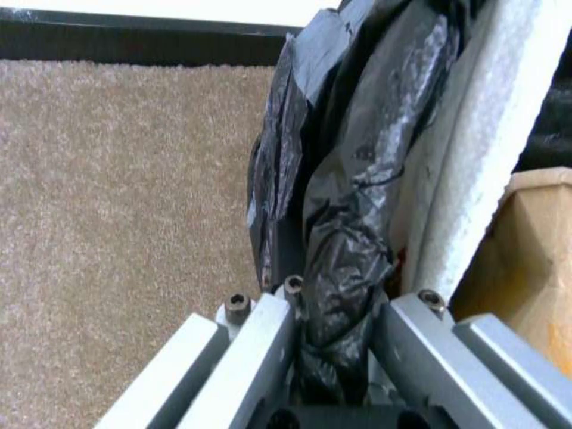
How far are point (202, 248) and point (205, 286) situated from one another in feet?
0.10

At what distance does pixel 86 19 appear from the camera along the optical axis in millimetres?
294

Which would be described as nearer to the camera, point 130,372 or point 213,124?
point 130,372

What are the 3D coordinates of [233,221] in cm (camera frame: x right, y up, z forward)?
(-5.9, -0.6, 33.6)

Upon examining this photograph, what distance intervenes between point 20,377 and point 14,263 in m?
0.08

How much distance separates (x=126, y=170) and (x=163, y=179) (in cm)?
4.0

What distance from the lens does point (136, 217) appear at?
314mm

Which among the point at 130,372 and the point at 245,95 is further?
the point at 245,95

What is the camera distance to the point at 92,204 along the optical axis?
0.31 meters

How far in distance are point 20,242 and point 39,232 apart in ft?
0.06

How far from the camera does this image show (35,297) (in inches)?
11.17

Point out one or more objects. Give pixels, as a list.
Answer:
- slipper [476,148]
- black bag [357,179]

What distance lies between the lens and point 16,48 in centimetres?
30.4

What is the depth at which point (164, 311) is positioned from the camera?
0.30 metres

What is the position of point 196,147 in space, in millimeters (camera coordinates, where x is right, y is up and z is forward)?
(-103, 58, 340)

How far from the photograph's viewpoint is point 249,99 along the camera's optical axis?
0.36 m

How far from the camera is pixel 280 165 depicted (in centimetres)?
13.6
